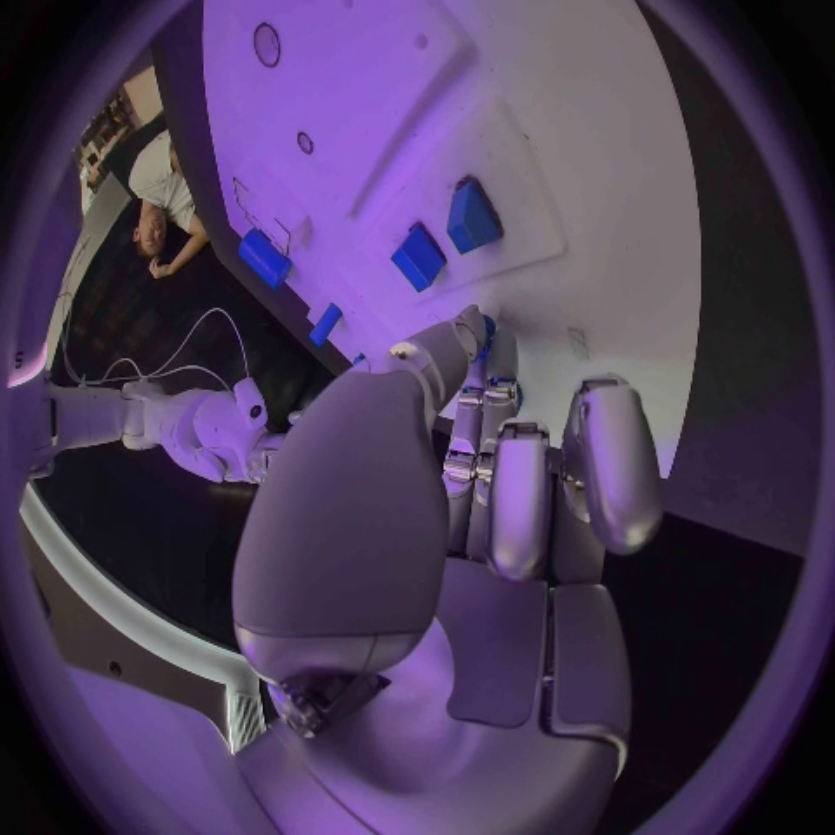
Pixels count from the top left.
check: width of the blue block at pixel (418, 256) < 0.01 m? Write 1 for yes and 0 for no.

0

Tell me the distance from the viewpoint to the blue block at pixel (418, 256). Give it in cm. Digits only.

10.2

